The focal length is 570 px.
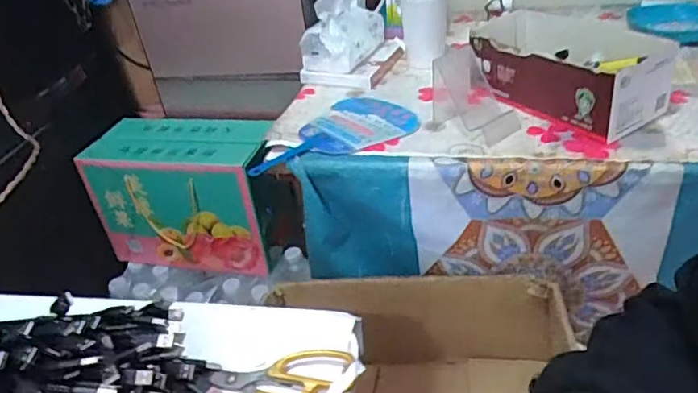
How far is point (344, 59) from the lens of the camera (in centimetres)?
92.3

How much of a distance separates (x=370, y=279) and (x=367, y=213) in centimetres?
10.9

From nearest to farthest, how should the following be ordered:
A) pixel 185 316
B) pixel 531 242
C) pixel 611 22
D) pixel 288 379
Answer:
pixel 288 379, pixel 185 316, pixel 531 242, pixel 611 22

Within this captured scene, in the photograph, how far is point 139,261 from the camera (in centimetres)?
109.4

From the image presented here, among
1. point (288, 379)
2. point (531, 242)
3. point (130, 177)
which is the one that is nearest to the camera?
point (288, 379)

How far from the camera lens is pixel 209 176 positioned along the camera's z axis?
932 millimetres

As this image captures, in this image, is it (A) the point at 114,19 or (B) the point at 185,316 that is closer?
(B) the point at 185,316

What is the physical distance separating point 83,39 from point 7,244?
1.256 feet

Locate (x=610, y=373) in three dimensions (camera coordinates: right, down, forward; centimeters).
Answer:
(13.7, 9.3, 29.7)

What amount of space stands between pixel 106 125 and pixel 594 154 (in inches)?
33.76

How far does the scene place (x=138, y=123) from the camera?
3.490 ft

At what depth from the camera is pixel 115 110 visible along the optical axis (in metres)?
1.08

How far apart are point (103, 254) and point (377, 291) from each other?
564 millimetres

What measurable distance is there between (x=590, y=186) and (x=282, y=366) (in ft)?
1.44

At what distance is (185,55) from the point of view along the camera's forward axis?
1.03 m

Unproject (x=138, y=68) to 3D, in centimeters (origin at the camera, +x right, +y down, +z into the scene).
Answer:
(-39.3, -23.8, 105.8)

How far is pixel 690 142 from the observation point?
69.8 cm

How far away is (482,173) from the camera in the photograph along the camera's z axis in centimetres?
71.8

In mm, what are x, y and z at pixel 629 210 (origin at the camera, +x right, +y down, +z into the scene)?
(352, 18, 711)

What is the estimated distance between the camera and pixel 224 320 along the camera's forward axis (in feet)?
1.87

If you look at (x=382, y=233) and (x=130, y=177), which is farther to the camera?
(x=130, y=177)

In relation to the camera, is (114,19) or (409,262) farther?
(114,19)

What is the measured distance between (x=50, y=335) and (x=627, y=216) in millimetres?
652
